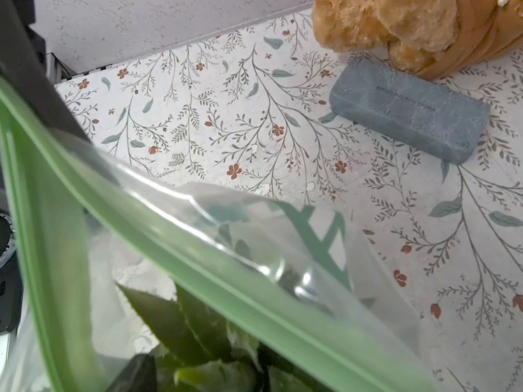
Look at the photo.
The off-center distance of the green zip strip at (381, 384) from the gripper centerline is 1.1 inches to the right.
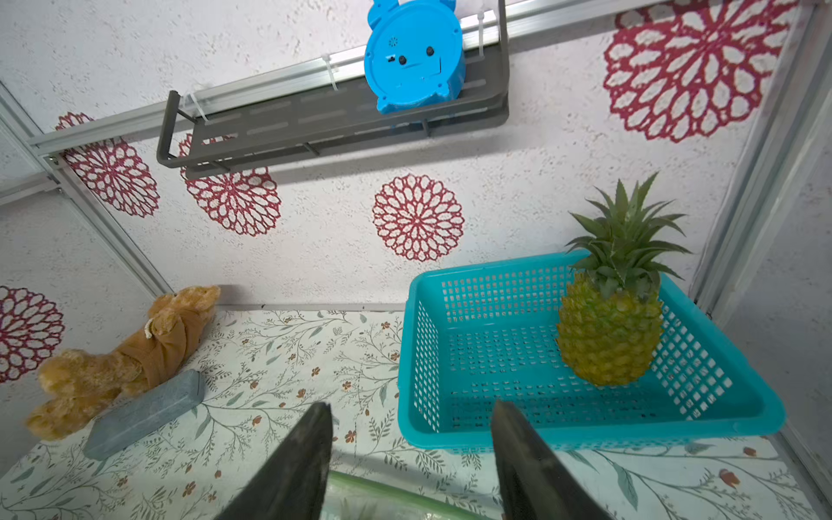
The off-center distance of the pineapple from the gripper centerline is 8.8 inches to the right.
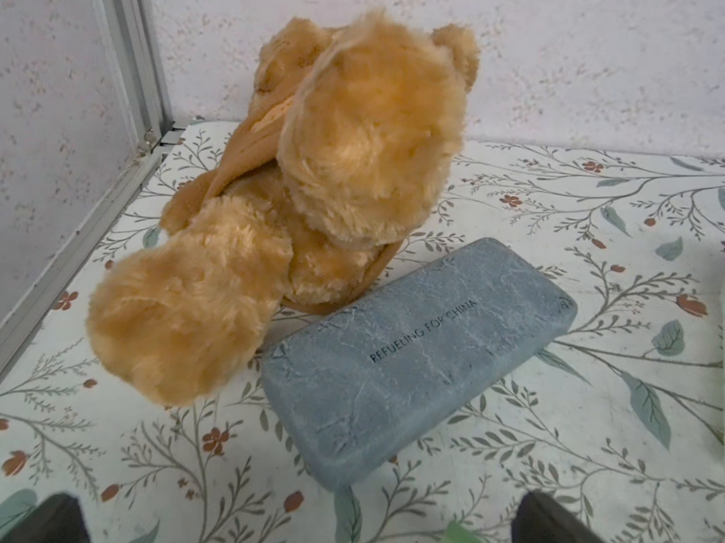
The off-center distance of the brown teddy bear from the gripper centerline is 0.4 inches to the left.
